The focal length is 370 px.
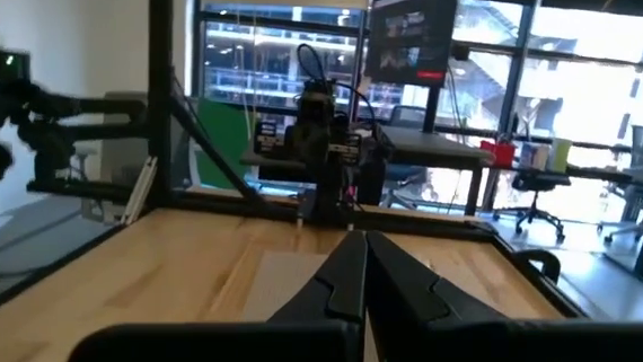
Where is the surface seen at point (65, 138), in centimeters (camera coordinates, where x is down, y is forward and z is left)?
(-8.8, 77.0, 52.6)

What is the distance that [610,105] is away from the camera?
11.413ft

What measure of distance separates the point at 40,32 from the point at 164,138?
257.7 centimetres

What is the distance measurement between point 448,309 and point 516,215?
3.939 metres

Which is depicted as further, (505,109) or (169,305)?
(505,109)

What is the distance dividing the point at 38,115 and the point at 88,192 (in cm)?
17.3

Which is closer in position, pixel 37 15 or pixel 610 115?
pixel 37 15

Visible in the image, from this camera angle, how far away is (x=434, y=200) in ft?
10.664

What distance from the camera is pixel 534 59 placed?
3.447 m

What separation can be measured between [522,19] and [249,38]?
8.435 ft

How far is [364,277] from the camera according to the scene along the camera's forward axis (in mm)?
75

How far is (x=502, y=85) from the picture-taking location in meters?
3.511

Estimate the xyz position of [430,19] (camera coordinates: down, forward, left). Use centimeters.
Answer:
(-68.0, 152.7, -46.0)

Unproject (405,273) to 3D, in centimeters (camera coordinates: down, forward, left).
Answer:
(2.0, 7.7, -1.8)

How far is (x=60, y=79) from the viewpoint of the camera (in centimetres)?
274.1

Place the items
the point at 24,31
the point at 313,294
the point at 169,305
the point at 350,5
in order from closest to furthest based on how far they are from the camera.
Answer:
the point at 313,294 < the point at 169,305 < the point at 24,31 < the point at 350,5

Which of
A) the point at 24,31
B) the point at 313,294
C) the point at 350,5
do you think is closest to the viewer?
the point at 313,294

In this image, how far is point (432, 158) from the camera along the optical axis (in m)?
1.262

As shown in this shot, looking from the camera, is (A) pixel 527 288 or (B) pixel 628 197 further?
(B) pixel 628 197

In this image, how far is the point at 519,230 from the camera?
336.3 centimetres

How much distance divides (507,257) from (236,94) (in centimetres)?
318.8

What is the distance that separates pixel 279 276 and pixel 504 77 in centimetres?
366.2

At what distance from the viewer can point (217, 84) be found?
11.490 ft
